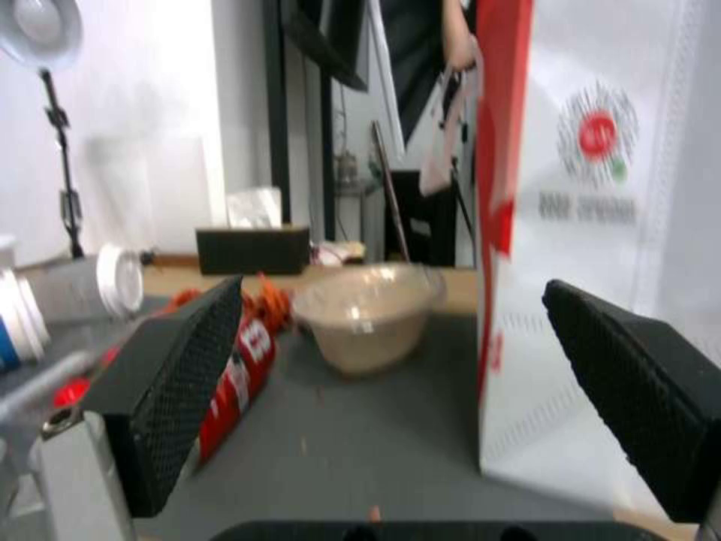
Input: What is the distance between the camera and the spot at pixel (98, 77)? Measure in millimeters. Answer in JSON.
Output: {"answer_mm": 870}
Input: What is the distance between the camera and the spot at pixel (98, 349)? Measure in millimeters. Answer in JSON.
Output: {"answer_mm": 459}
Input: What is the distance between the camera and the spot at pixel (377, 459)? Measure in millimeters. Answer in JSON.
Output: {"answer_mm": 295}
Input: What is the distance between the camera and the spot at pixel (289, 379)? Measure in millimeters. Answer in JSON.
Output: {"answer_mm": 409}
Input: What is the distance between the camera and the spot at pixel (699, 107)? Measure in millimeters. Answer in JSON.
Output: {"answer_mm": 198}
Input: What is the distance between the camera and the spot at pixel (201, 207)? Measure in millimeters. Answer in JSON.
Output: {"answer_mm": 848}
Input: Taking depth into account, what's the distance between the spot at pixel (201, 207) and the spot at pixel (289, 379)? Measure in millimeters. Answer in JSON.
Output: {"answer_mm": 567}
